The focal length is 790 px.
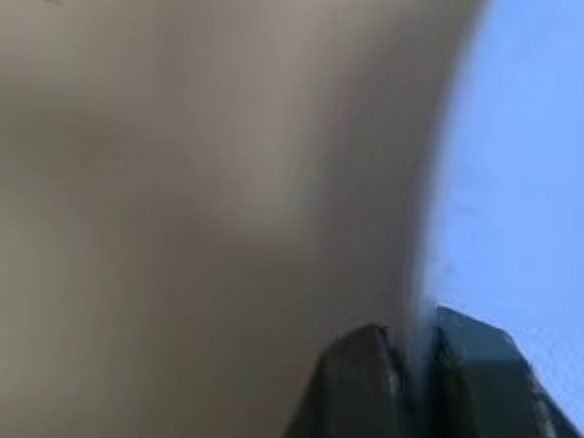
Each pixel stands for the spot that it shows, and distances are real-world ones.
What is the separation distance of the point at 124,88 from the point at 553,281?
6.7cm

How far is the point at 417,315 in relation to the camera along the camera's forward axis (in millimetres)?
90

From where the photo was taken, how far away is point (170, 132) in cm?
11.3

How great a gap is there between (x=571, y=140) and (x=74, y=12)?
0.074m

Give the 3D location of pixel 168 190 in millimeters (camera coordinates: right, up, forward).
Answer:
(-17, 4, 111)

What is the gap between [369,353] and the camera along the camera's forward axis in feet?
0.259

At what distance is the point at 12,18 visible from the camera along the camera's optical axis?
10.9 cm

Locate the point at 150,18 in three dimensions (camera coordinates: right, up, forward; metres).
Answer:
(-0.020, 0.028, 0.116)

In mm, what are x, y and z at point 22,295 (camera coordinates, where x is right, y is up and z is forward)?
(-34, -10, 101)

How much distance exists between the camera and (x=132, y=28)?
0.114 meters

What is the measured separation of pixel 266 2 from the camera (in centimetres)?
12.3

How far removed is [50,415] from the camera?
3.82 inches

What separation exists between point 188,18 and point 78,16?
15 mm

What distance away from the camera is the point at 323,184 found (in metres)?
0.117

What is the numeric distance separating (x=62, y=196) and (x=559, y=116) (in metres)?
0.073

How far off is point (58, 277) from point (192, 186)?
0.022m

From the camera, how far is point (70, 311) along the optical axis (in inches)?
4.03
